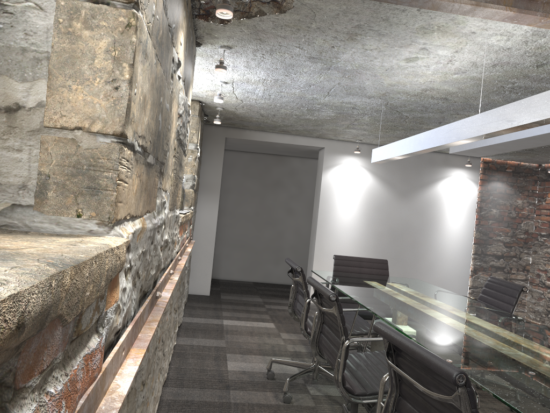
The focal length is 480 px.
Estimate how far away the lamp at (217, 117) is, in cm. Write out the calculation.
Opposite edges: (219, 107), (216, 124)
True span ≈ 18.4 cm
Span in pixels = √((219 - 216)² + (124 - 107)²) = 17 px
Distance = focal length · true span / span in pixels = 480 · 18.4 / 17 = 519.5 cm
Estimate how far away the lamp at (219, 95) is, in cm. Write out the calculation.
Opposite edges: (221, 80), (218, 103)
True span ≈ 18.2 cm
Span in pixels = √((221 - 218)² + (103 - 80)²) = 23 px
Distance = focal length · true span / span in pixels = 480 · 18.2 / 23 = 379.8 cm
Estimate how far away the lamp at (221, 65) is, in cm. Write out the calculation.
Opposite edges: (225, 45), (219, 75)
True span ≈ 18.8 cm
Span in pixels = √((225 - 219)² + (75 - 45)²) = 31 px
Distance = focal length · true span / span in pixels = 480 · 18.8 / 31 = 291.1 cm
